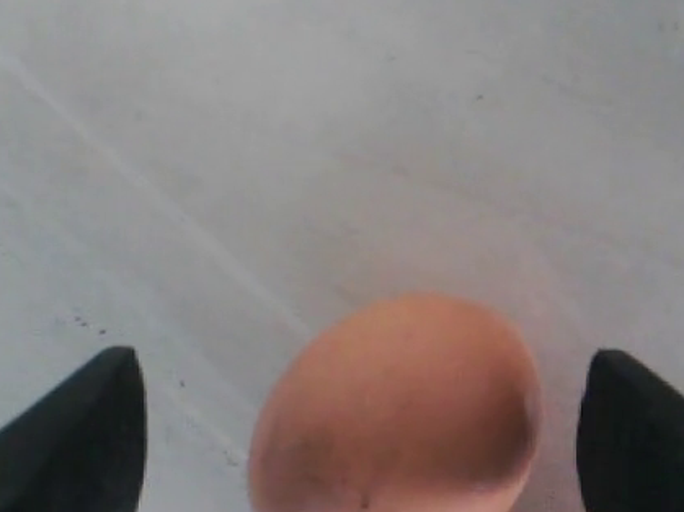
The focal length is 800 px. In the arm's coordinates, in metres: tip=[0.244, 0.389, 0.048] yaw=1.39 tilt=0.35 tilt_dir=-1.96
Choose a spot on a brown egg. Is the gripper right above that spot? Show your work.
Brown egg: at (392, 441)
Going straight down, the gripper lands at: (370, 399)
Error right in the image: about 0.004 m
Error up in the image: about -0.004 m
Image right, in the arm's axes = (cos(yaw), sin(yaw)) = (cos(1.39), sin(1.39)) = (0.180, 0.984)
Image up, in the arm's axes = (-sin(yaw), cos(yaw)) = (-0.984, 0.180)
Move = error right * image right + error up * image up = 0.004 * (0.180, 0.984) + (-0.004) * (-0.984, 0.180) = (0.005, 0.003) m
New position = tip + move = (0.244, 0.389) + (0.005, 0.003) = (0.249, 0.392) m
Length of the move = sqrt(0.005^2 + 0.003^2) = 0.006 m
Lined up (within 0.02 m)? 0.006 < 0.02, so yes
